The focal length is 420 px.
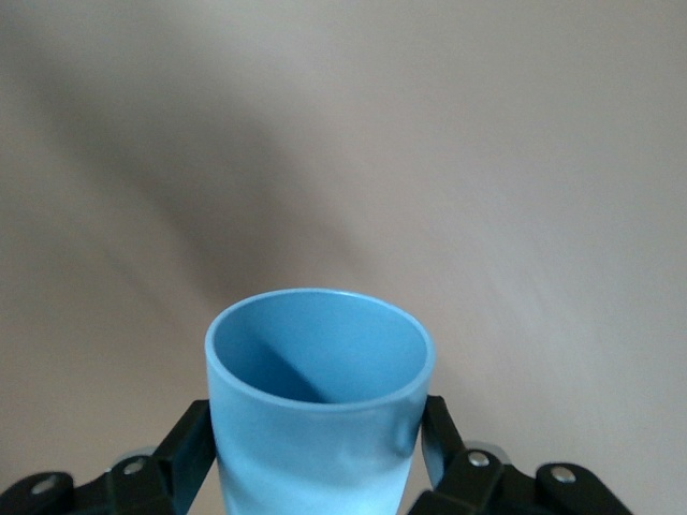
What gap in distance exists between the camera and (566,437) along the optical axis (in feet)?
1.082

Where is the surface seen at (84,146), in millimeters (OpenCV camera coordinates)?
(-206, -89, 324)

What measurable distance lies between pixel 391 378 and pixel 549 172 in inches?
8.46

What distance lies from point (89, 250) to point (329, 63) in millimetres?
243

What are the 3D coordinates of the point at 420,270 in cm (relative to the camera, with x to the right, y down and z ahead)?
(5.7, 0.9, 31.9)

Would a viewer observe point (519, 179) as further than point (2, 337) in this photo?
No

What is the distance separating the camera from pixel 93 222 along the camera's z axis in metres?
0.334

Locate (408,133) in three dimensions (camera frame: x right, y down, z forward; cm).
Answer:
(4.5, -9.2, 30.3)

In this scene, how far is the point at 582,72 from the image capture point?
286mm

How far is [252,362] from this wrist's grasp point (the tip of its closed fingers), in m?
0.034

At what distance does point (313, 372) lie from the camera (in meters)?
0.186

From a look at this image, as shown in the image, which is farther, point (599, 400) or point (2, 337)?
point (2, 337)

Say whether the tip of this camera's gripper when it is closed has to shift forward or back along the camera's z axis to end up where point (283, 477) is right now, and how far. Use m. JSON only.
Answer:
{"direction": "back", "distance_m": 0.043}

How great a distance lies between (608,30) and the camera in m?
0.280

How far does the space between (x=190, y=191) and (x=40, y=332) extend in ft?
0.611

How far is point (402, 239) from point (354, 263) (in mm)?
40

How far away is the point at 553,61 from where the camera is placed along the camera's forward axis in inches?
11.28

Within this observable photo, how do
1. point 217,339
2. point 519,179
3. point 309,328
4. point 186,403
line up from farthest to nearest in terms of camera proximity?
point 186,403, point 519,179, point 309,328, point 217,339

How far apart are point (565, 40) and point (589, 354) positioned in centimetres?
23.0

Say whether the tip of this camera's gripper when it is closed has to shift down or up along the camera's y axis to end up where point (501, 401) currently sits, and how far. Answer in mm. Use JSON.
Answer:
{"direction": "down", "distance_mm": 54}

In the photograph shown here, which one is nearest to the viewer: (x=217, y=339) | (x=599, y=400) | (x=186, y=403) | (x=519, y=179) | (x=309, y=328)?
(x=217, y=339)

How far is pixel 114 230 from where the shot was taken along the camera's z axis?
0.334 m

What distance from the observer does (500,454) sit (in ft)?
1.100

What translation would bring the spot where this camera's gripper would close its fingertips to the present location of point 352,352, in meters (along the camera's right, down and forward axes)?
(0.014, -0.020, 0.015)

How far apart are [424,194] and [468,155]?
0.042 m

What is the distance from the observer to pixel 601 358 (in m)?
0.317

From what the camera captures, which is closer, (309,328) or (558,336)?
(309,328)
